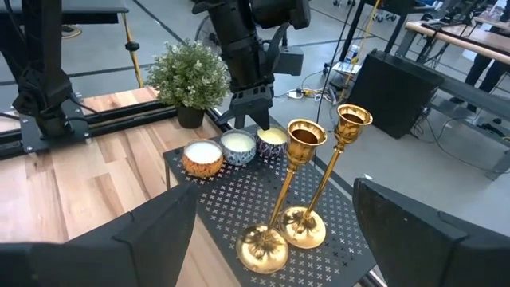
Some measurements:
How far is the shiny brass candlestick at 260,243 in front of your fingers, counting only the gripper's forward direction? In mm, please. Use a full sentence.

In the gripper's forward direction, the gap from the tips to the shiny brass candlestick at 260,243 measures 161mm.

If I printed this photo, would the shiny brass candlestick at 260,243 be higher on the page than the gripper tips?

No.

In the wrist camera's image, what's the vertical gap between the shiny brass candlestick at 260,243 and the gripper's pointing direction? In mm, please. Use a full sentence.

In the wrist camera image, the vertical offset of the shiny brass candlestick at 260,243 from the gripper's pointing line is 172mm down.

